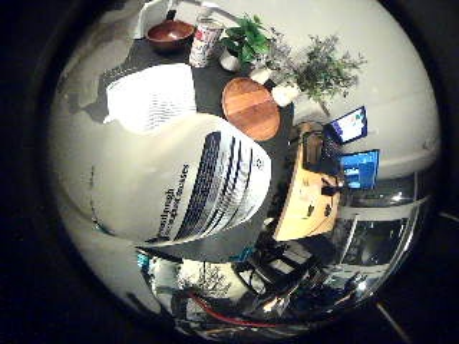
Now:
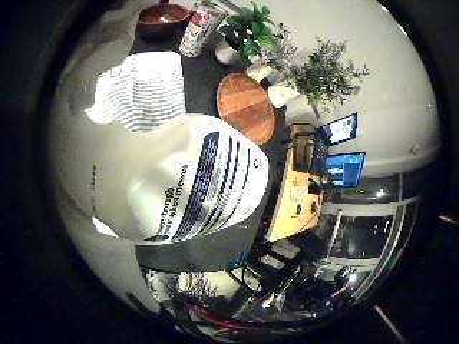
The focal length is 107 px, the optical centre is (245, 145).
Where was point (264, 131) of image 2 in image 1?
[268, 130]
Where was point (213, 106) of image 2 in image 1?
[220, 109]
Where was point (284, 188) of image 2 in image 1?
[293, 188]
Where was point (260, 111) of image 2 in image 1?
[263, 110]
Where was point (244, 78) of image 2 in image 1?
[248, 81]
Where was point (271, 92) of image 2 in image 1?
[275, 92]
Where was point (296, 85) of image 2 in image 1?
[295, 82]
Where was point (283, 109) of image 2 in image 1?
[289, 108]
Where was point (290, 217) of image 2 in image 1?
[300, 218]
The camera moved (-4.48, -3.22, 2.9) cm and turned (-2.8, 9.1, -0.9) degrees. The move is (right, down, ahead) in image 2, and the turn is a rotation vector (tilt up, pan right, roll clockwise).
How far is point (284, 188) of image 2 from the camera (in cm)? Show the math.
Match in image 1: (293, 188)
Lens distortion: too large to triangulate
Depth ≈ 53.6 cm
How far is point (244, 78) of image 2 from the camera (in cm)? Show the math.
Match in image 1: (248, 81)
Lens distortion: too large to triangulate
Depth ≈ 35.8 cm
